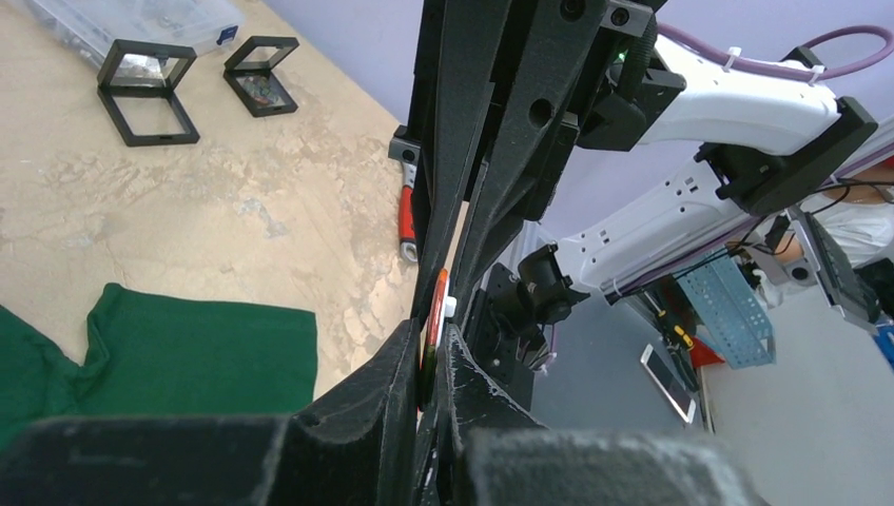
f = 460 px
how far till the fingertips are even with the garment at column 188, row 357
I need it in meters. Roughly 0.107 meters.
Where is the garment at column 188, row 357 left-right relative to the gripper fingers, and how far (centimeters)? That's 21.4 centimeters to the left.
